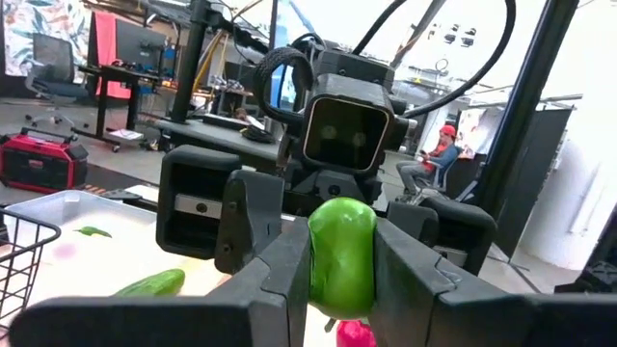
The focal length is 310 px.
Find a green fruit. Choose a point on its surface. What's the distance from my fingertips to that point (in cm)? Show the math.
Where the fingertips would meet: at (340, 231), depth ≈ 11.0 cm
Green fruit: at (343, 220), depth ≈ 9.7 cm
Ahead = object depth − fingertip depth = 9.7 − 11.0 = -1.3 cm
Right of the fingertips ≈ 0.0 cm
Down from the fingertips ≈ -0.6 cm
Total distance = √(ahead² + right² + down²) = √((-1.3)² + 0.0² + (-0.6)²) = 1.4 cm
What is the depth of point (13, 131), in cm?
334.8
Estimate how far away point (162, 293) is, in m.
0.42
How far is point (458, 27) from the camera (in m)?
4.64
